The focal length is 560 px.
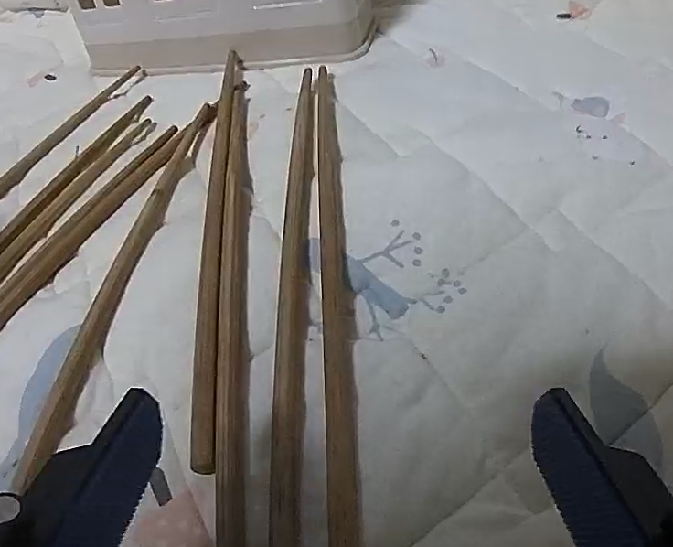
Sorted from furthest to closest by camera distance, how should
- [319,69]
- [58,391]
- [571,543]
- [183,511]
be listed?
[319,69]
[58,391]
[183,511]
[571,543]

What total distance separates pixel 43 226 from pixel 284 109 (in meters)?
0.130

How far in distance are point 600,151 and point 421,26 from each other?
0.484 feet

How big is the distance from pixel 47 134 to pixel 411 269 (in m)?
0.240

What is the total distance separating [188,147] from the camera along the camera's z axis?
0.826 ft

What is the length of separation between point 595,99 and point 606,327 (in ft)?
0.447

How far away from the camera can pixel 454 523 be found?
13.2 centimetres

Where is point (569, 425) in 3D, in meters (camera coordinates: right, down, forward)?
(0.043, 0.029, 0.096)

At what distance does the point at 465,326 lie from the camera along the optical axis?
0.172m

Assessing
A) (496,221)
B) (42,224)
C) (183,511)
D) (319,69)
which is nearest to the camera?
(183,511)

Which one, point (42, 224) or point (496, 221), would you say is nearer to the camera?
point (496, 221)

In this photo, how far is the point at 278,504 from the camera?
14.0 centimetres

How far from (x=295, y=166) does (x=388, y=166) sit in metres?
0.038

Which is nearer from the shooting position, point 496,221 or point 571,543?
point 571,543

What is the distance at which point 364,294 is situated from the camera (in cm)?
18.6

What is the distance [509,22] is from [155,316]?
262 mm

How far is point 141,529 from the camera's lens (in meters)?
0.141

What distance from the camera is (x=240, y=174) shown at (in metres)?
0.233

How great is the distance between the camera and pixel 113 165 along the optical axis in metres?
0.264

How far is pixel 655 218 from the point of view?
189 mm

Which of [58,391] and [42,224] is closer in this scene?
[58,391]

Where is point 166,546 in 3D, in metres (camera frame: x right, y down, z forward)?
(-0.046, 0.075, 0.137)

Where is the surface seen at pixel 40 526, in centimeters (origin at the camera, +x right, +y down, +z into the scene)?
(-4.3, 3.7, 6.8)
